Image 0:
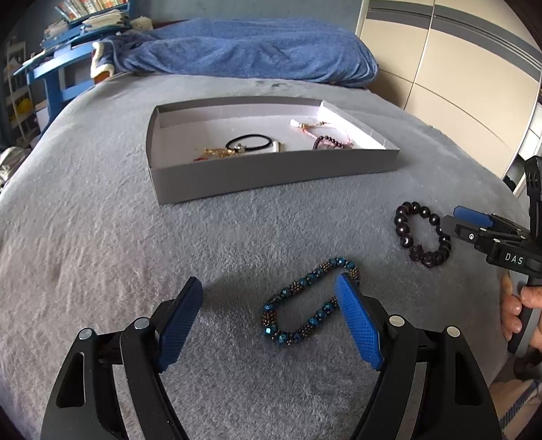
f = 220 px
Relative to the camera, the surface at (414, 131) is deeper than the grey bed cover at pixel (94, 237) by 38.4 centimetres.
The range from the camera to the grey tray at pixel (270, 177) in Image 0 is 18.7 centimetres.
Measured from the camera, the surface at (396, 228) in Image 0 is 17.6 centimetres away.
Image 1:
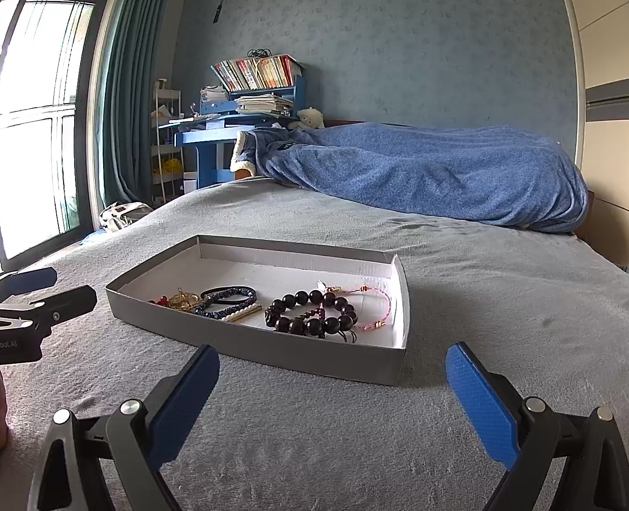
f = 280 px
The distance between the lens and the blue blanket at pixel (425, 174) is 89.4 centimetres.
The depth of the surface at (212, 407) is 16.4 centimetres.
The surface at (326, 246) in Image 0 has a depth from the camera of 15.5 centimetres.
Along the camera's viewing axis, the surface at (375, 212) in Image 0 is 19.3 centimetres out.
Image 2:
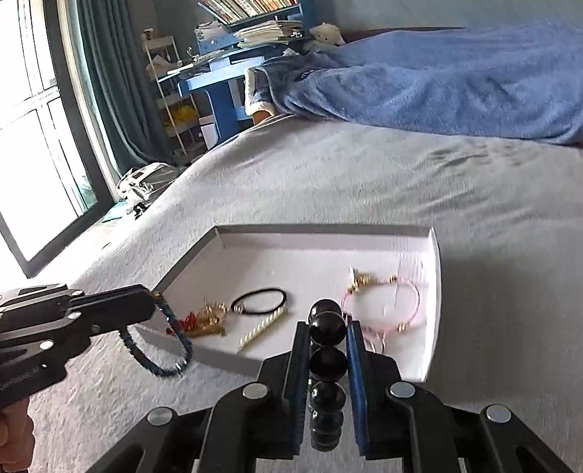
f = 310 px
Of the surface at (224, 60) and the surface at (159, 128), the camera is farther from the surface at (159, 128).
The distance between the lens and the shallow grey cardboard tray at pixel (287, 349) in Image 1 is 19.6 centimetres.
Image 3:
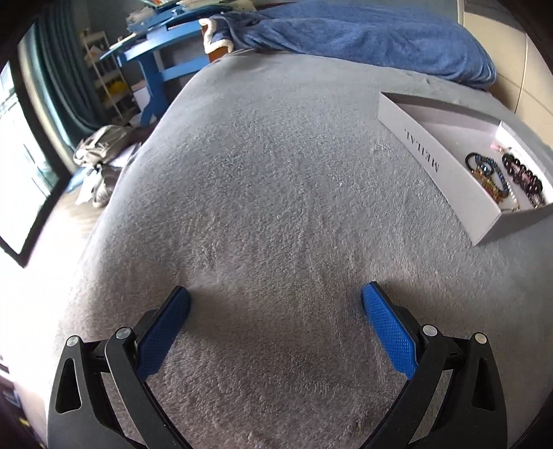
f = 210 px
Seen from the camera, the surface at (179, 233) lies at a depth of 12.8 centimetres.
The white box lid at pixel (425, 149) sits 14.1 centimetres from the camera.
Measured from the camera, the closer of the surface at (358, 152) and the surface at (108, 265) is the surface at (108, 265).
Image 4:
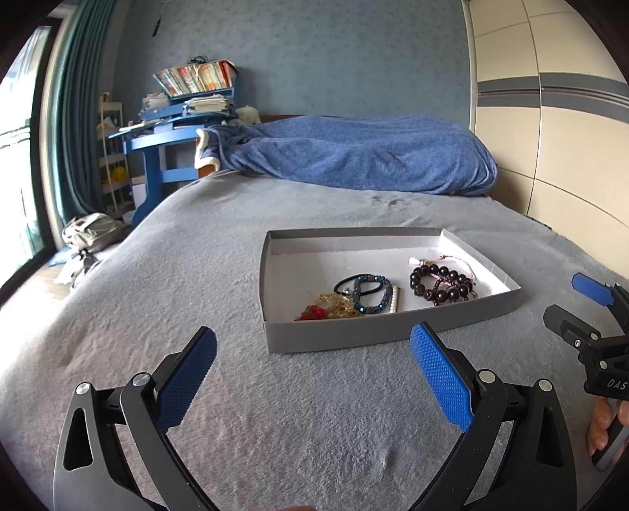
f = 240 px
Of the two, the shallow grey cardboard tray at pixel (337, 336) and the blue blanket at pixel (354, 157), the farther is the blue blanket.
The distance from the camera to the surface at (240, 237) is 40.1 centimetres.
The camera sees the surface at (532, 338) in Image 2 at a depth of 19.9 centimetres.
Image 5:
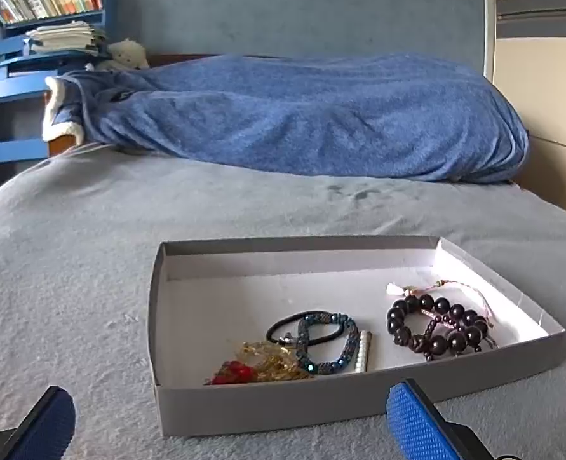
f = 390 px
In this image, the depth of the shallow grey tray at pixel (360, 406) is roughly 19.2 centimetres.
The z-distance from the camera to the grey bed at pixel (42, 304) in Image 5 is 27.2 centimetres.
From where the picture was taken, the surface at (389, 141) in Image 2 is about 70.8 centimetres away.
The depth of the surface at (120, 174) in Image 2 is 181.2 centimetres.
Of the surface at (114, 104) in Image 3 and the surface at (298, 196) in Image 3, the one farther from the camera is the surface at (114, 104) in Image 3.
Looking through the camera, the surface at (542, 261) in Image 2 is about 27.1 centimetres away.
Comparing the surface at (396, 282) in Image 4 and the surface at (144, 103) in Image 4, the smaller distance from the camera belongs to the surface at (396, 282) in Image 4.
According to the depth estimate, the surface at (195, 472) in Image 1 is 11.4 centimetres from the camera.
